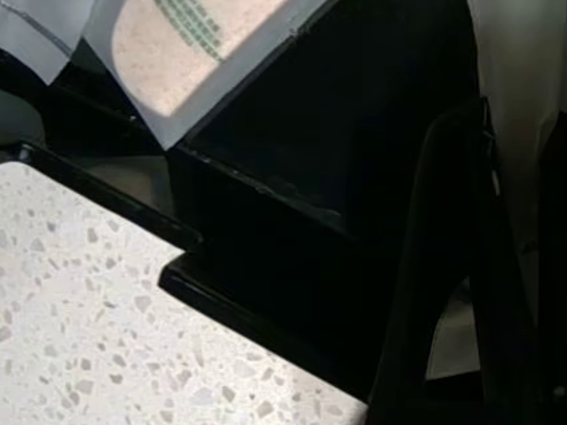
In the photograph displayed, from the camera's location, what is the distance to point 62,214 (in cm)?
23.4

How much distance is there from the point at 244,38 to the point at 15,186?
0.295ft

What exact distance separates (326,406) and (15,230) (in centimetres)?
9.4

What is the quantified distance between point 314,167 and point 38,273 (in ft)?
0.300

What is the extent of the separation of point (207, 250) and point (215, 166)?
0.035 m

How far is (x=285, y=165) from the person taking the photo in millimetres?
190

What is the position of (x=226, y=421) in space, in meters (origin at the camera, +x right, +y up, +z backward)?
(-0.013, -0.053, -0.228)

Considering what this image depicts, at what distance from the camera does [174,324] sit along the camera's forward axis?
0.227 m

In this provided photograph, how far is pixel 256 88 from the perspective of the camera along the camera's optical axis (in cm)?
18.9

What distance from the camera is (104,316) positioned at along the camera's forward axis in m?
0.236

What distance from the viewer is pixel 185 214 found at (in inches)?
6.88

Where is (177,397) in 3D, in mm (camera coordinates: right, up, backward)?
(-26, -47, -233)

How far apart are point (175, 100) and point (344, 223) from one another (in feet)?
0.144

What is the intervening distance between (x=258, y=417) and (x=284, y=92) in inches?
3.35

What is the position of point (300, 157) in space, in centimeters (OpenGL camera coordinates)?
(0.4, 1.2, -18.8)

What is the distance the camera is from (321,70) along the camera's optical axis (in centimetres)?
18.3

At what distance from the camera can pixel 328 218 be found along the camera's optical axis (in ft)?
0.613

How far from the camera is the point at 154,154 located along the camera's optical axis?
192 mm
